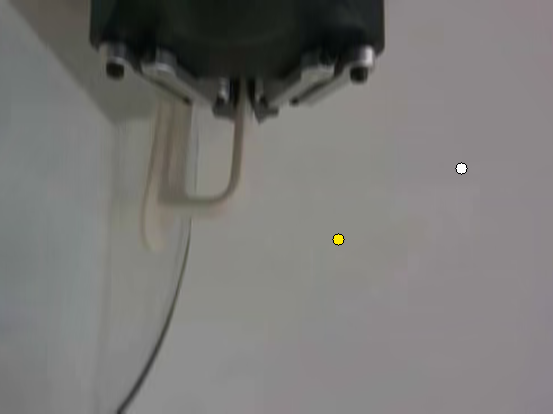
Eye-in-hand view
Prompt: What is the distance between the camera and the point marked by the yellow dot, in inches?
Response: 21.7 inches.

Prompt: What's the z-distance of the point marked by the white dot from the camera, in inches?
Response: 23.4 inches.

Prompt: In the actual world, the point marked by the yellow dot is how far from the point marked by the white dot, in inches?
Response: 9.1 inches.

